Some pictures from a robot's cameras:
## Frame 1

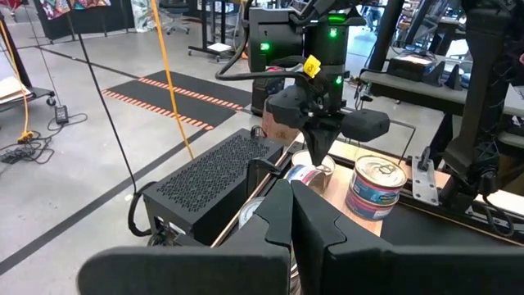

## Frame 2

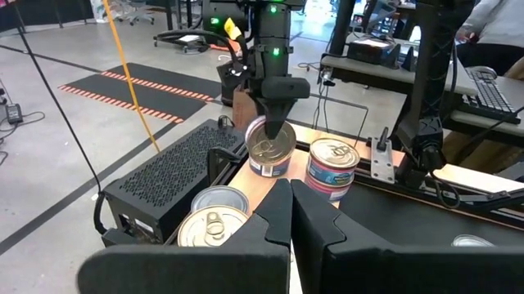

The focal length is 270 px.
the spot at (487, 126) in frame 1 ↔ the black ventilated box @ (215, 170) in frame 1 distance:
0.83 meters
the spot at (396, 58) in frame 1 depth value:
0.85 meters
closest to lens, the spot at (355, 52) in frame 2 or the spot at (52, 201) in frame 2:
The spot at (355, 52) in frame 2
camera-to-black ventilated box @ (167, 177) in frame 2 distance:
0.94 meters
